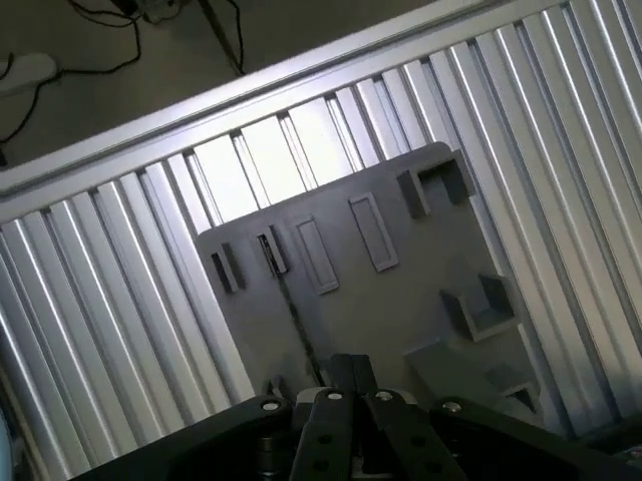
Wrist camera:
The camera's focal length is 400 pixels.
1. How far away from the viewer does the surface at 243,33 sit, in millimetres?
around 1117mm
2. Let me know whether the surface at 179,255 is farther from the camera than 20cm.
yep
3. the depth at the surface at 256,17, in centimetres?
around 111.6cm
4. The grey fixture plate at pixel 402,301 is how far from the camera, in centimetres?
around 30.1cm
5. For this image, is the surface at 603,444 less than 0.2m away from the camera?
nope
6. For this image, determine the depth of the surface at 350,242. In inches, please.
around 11.8in
